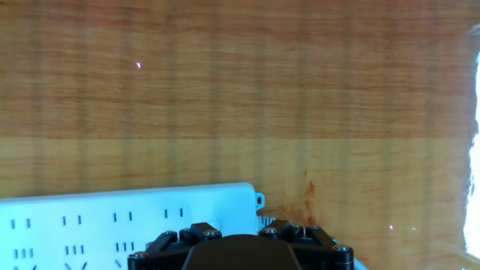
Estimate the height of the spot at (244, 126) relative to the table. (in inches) 0.0
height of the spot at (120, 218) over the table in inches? 1.1
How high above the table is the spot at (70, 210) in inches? 1.1
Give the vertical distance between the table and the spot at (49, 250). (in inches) 1.2
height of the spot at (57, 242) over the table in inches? 1.2
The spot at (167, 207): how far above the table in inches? 1.1
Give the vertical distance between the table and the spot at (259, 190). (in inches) 0.0
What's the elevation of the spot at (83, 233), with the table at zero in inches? 1.2
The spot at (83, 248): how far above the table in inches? 1.2
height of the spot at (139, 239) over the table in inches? 1.2
